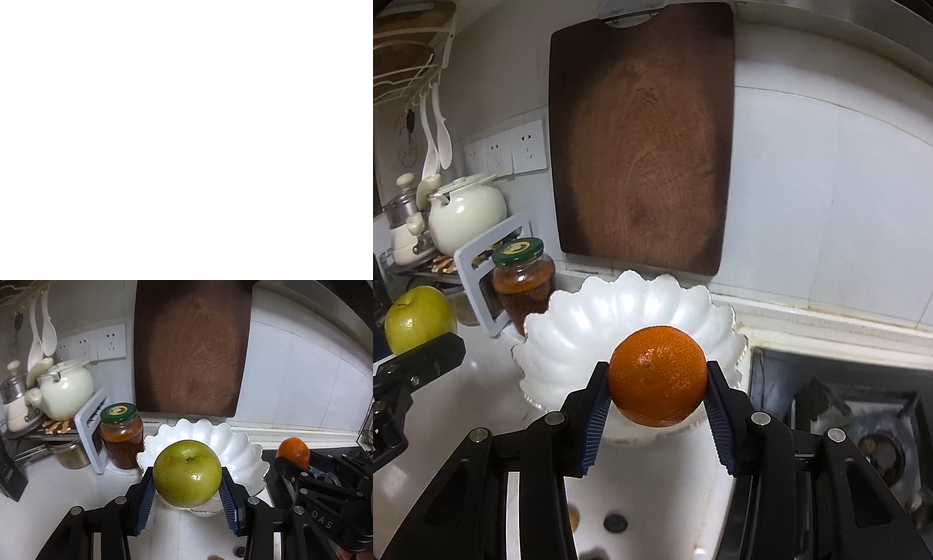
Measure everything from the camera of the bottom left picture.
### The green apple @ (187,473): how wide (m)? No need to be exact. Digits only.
0.04

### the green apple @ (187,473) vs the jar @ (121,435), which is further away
jar

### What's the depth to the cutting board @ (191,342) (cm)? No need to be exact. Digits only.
32

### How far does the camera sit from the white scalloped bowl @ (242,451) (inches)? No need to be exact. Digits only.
15

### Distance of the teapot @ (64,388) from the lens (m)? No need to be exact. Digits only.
0.25

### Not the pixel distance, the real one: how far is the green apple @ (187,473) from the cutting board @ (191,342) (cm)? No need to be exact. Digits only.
32

